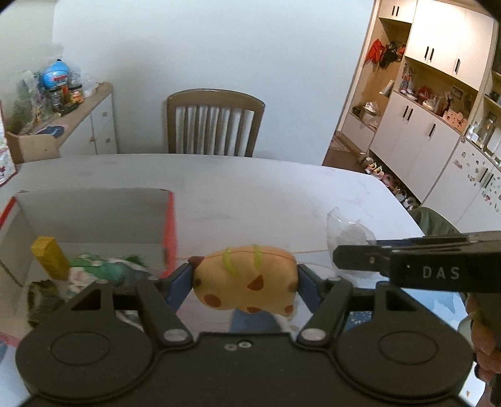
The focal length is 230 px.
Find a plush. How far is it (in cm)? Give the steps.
Location: (244, 280)
Opposite edges: (194, 272), (298, 284)
Apparent size = sqrt((298 - 194)^2 + (284 - 272)^2) = 105 px
Actual size: about 5.9 cm
Distance = focal length * actual size / apparent size = 230 * 5.9 / 105 = 12.9 cm
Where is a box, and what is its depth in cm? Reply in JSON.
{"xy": [94, 213], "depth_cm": 27.7}
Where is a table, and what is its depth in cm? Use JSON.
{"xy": [250, 188], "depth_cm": 48.4}
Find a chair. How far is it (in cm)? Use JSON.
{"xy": [214, 122], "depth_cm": 103.2}
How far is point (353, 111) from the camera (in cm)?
252.7
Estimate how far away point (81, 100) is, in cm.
66.4
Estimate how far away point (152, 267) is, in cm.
30.6
